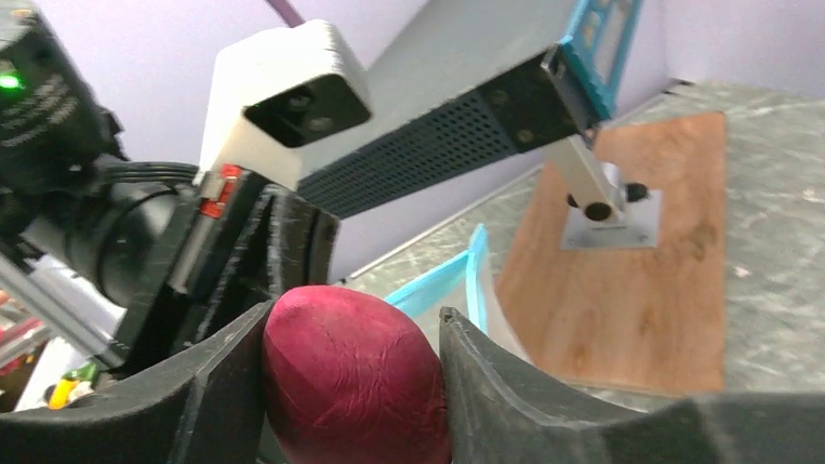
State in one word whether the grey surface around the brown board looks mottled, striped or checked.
Mottled
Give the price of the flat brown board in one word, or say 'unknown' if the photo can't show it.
Unknown
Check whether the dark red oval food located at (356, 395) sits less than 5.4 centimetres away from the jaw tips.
Yes
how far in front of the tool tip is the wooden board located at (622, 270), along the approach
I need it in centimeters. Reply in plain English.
22.3 centimetres ahead.
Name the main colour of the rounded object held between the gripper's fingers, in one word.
Red
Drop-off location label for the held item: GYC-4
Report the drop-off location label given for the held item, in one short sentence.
The drop-off location label is GYC-4.
